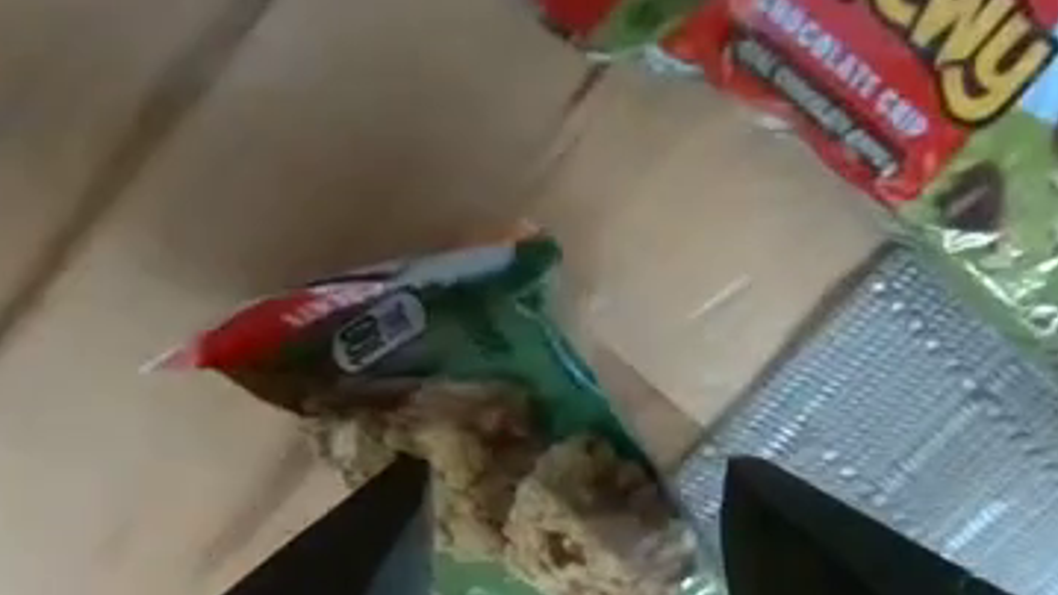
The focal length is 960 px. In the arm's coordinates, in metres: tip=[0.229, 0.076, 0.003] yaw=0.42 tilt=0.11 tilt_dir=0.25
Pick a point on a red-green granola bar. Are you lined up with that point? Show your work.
Red-green granola bar: pixel (514, 493)
Going straight down, the gripper lands at: (571, 473)
Offset right in the picture ≈ -0.008 m
Offset up in the picture ≈ -0.002 m
Picture right, in the arm's axes = (cos(yaw), sin(yaw)) = (cos(0.42), sin(0.42)) = (0.913, 0.408)
Picture up, in the arm's axes = (-sin(yaw), cos(yaw)) = (-0.408, 0.913)
Move = offset right × picture right + offset up × picture up = -0.008 × (0.913, 0.408) + (-0.002) × (-0.408, 0.913) = (-0.006, -0.005) m
Target = tip + move = (0.229, 0.076) + (-0.006, -0.005) = (0.223, 0.071) m
Length of the move = √((-0.006)² + (-0.005)²) = 0.008 m
Lined up (within 0.02 m)? 0.008 < 0.02, so yes
